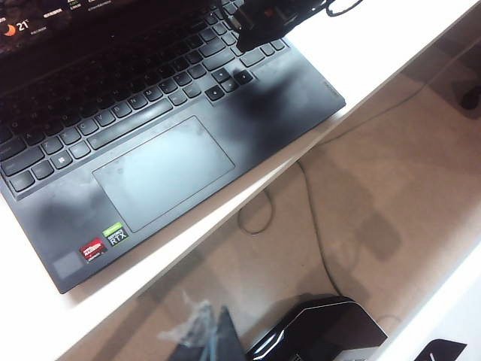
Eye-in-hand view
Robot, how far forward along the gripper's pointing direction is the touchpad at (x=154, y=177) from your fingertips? roughly 236 mm
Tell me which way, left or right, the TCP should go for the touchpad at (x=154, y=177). left
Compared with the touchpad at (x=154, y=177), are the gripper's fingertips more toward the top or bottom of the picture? bottom
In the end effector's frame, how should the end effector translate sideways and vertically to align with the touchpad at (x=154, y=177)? left 86 mm, down 83 mm
